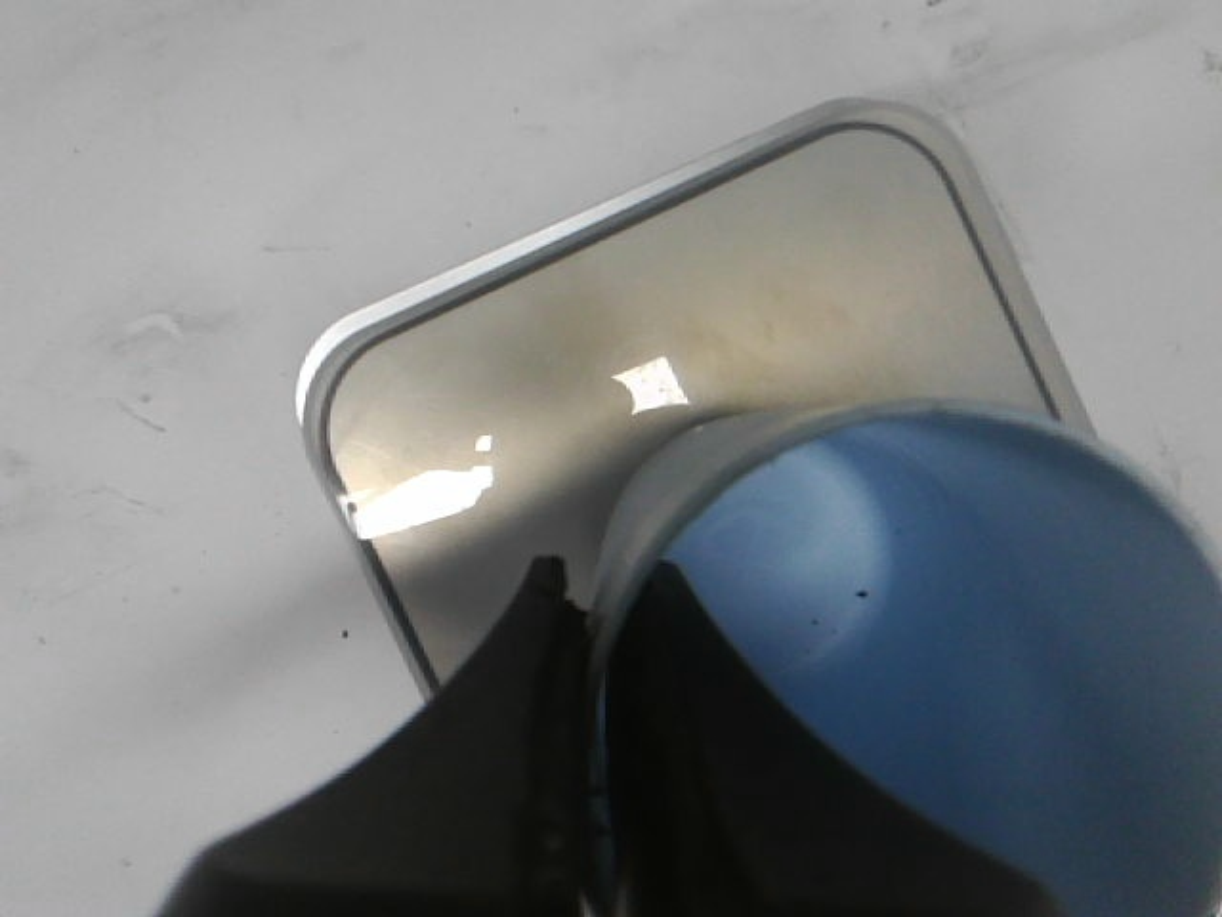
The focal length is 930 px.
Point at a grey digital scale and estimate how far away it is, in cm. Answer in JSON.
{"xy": [825, 262], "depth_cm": 18.4}
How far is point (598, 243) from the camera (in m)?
0.180
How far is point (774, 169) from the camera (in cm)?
18.4
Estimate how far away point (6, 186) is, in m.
0.211
